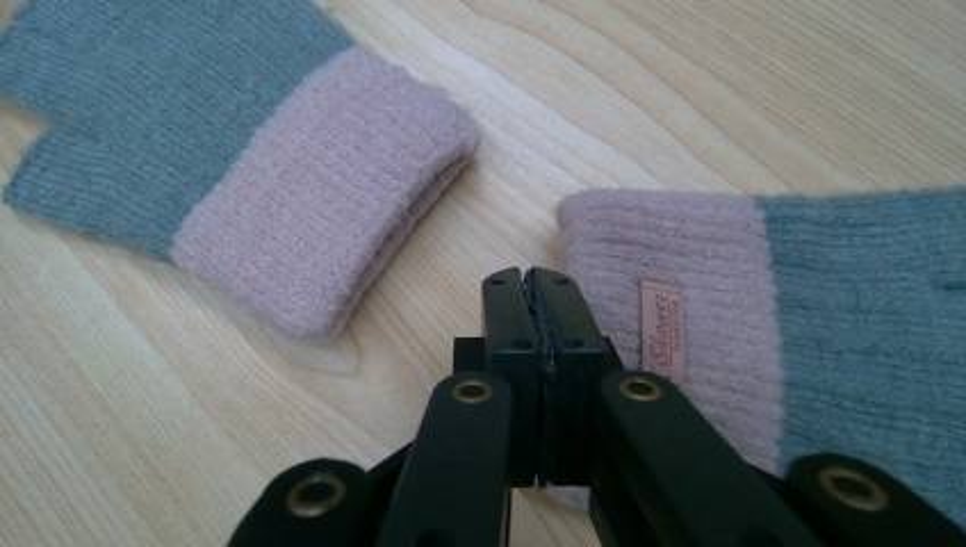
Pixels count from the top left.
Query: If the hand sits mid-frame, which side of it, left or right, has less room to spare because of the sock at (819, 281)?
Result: right
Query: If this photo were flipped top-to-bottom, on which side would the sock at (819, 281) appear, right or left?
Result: right
